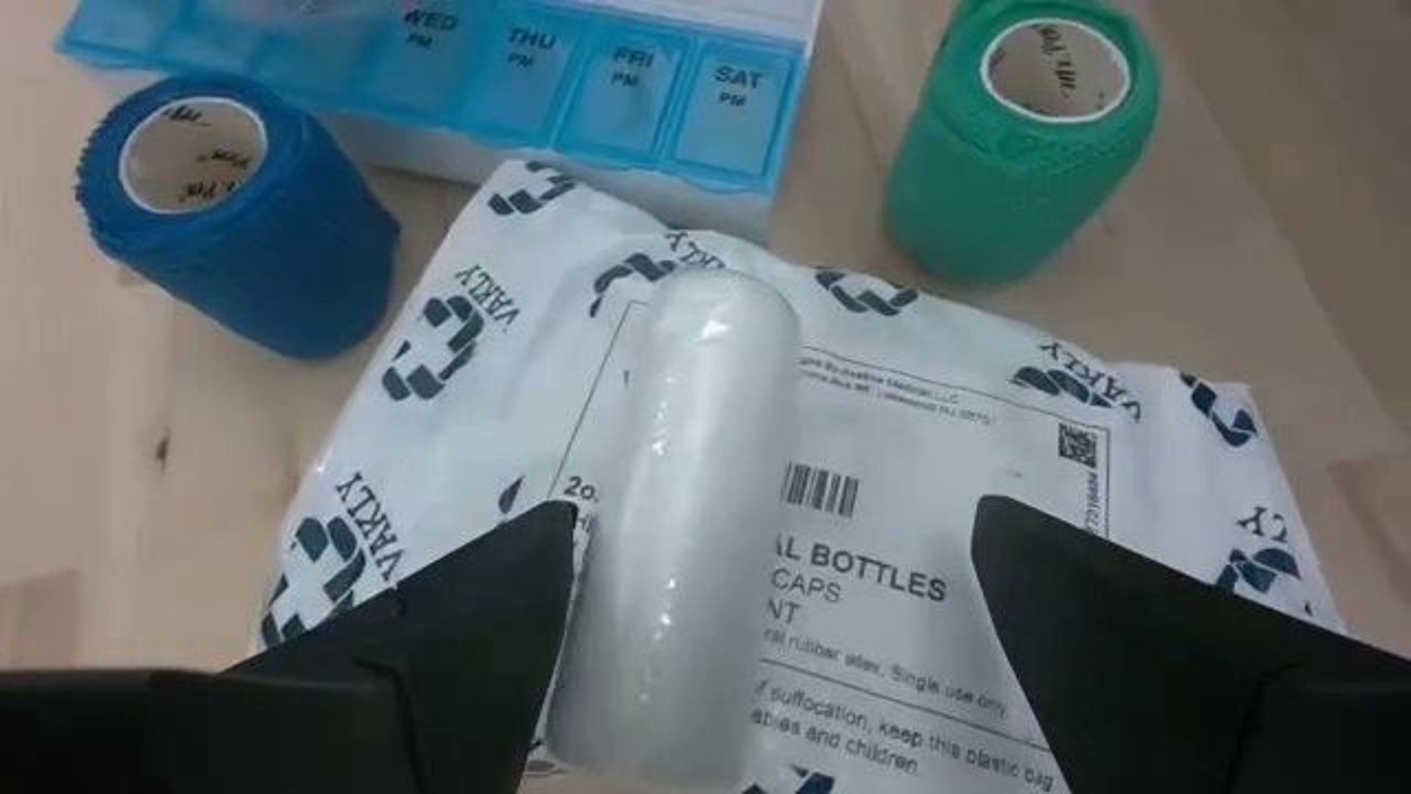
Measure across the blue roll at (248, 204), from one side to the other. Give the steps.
Actual size ≈ 4.7 cm
Opposite edges: (190, 303), (302, 114)
Size in the image = √((302 - 190)² + (303 - 114)²) = 220 px
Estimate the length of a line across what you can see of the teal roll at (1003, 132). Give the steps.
Actual size ≈ 4.5 cm
Opposite edges: (919, 100), (1123, 178)
Size in the image = √((1123 - 919)² + (178 - 100)²) = 218 px
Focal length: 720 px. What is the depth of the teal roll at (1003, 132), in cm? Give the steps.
Distance = focal length × actual size / size in the image = 720 × 4.5 / 218 = 14.9 cm
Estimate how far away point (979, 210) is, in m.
0.156
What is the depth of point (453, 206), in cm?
19.7
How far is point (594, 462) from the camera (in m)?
0.125
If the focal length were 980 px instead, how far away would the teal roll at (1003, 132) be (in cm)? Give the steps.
Distance = focal length × actual size / size in the image = 980 × 4.5 / 218 = 20.2 cm
